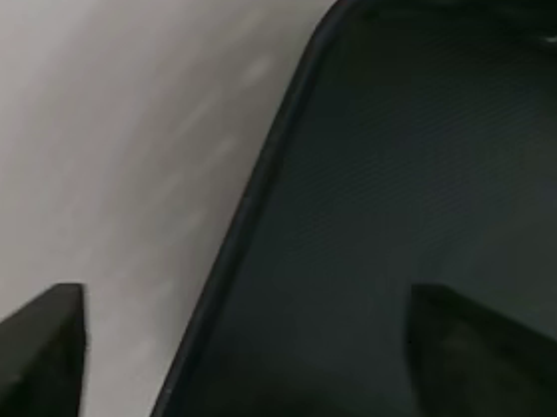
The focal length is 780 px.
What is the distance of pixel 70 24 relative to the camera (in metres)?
0.176

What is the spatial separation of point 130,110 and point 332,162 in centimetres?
4.9

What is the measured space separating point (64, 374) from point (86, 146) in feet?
0.344

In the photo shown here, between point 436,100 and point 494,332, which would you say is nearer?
point 494,332

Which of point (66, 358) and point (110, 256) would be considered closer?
point (66, 358)

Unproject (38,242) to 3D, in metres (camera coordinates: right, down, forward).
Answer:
(-0.059, 0.008, 0.186)

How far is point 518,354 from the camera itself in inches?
3.34

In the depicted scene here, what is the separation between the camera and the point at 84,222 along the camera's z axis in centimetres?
18.6

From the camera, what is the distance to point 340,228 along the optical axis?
0.189m

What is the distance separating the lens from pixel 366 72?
0.181 metres

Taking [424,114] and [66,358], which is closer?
[66,358]

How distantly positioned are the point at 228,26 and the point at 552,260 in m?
0.094

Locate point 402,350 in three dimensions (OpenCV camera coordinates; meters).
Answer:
(0.029, 0.034, 0.196)

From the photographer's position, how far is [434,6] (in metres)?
0.172

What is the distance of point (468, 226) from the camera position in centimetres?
19.1

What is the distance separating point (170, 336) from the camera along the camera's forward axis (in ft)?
0.634

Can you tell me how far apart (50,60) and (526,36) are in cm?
10.6

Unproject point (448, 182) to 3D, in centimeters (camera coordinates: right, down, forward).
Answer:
(3.9, -0.6, 18.9)

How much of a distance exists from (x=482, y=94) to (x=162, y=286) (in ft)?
0.285

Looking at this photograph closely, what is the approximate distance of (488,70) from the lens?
18.3cm

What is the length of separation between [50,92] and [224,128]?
0.138 ft
